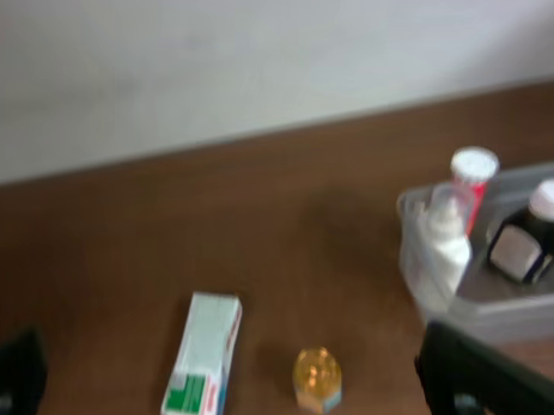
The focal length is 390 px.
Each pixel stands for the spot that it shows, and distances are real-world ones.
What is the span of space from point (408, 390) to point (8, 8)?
2.058 feet

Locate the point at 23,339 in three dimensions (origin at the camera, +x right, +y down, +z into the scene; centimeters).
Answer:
(-5.7, 3.0, 8.1)

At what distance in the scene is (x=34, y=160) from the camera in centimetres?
61.4

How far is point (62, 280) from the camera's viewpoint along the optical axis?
1.583 ft

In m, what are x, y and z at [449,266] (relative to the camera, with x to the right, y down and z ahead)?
(0.145, 0.050, 0.347)

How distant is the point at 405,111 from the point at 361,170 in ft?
0.51

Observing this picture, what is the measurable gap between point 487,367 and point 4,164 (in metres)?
0.74

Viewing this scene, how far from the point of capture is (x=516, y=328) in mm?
356

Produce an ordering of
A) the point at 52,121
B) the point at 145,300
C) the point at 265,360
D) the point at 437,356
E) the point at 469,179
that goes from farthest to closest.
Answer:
the point at 52,121, the point at 145,300, the point at 265,360, the point at 469,179, the point at 437,356

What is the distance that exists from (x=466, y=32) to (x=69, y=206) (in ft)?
2.12

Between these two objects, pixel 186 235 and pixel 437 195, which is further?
pixel 186 235

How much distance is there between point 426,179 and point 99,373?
1.523 feet

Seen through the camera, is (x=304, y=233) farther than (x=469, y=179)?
Yes

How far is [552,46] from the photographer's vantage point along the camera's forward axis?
628 mm

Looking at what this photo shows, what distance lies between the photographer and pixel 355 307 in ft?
1.39

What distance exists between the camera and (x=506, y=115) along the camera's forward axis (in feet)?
2.01

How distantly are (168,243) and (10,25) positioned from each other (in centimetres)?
35.3

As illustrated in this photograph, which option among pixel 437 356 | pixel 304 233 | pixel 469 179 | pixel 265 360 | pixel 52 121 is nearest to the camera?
pixel 437 356

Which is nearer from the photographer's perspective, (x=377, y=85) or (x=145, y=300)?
(x=145, y=300)

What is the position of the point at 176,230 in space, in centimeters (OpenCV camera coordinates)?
(-13.8, 3.1, 52.2)

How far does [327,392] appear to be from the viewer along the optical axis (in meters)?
0.33

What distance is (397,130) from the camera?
24.18 inches

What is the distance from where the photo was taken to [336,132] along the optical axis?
629 mm
